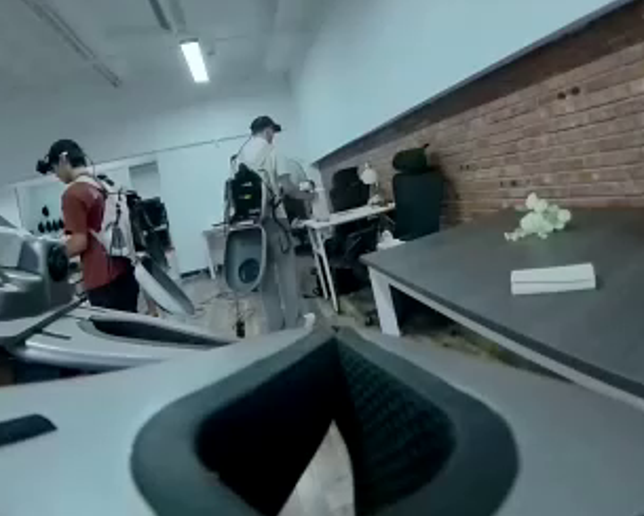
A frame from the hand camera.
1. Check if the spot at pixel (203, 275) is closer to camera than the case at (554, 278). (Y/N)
N
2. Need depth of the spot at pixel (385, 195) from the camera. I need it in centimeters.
It's about 284.1 centimeters away.
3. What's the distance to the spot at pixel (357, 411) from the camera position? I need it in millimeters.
Close to 103 millimeters.
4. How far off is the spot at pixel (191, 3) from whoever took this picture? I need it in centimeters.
The spot at pixel (191, 3) sits about 241.9 centimeters away.
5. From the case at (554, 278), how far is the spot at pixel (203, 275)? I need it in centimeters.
Roughly 507.4 centimeters in a straight line.
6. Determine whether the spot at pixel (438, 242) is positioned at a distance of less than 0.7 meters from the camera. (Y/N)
N
